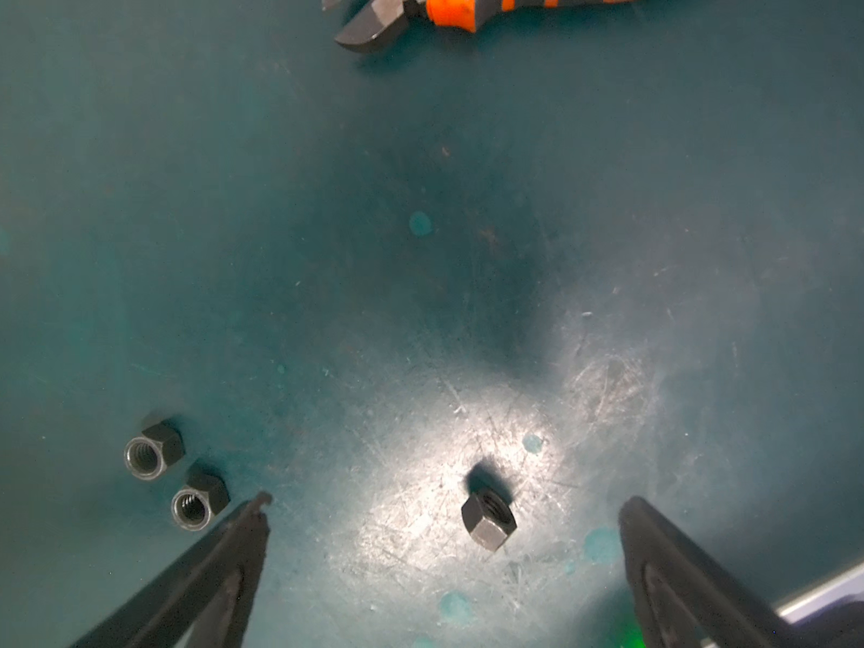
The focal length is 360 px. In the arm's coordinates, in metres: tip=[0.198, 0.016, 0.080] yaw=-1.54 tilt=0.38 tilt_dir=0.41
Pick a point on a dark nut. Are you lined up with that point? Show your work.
Dark nut: pixel (488, 520)
Where the gripper would land: (462, 414)
Offset right in the image ≈ 0.012 m
Offset up in the image ≈ -0.033 m
Image right, in the arm's axes = (cos(yaw), sin(yaw)) = (cos(-1.54), sin(-1.54)) = (0.031, -1.000)
Image up, in the arm's axes = (-sin(yaw), cos(yaw)) = (1.000, 0.031)
Move = offset right × image right + offset up × image up = 0.012 × (0.031, -1.000) + (-0.033) × (1.000, 0.031) = (-0.033, -0.013) m
Goal = tip + move = (0.198, 0.016) + (-0.033, -0.013) = (0.165, 0.003) m
Length of the move = √((-0.033)² + (-0.013)²) = 0.035 m
Lined up (within 0.02 m)? 0.035 ≥ 0.02, so no
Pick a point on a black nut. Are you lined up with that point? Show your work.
Black nut: pixel (201, 500)
Where the gripper would land: (462, 414)
Offset right in the image ≈ -0.130 m
Offset up in the image ≈ -0.046 m
Image right, in the arm's axes = (cos(yaw), sin(yaw)) = (cos(-1.54), sin(-1.54)) = (0.031, -1.000)
Image up, in the arm's axes = (-sin(yaw), cos(yaw)) = (1.000, 0.031)
Move = offset right × image right + offset up × image up = -0.130 × (0.031, -1.000) + (-0.046) × (1.000, 0.031) = (-0.050, 0.129) m
Goal = tip + move = (0.198, 0.016) + (-0.050, 0.129) = (0.148, 0.145) m
Length of the move = √((-0.050)² + 0.129²) = 0.138 m
Lined up (within 0.02 m)? 0.138 ≥ 0.02, so no
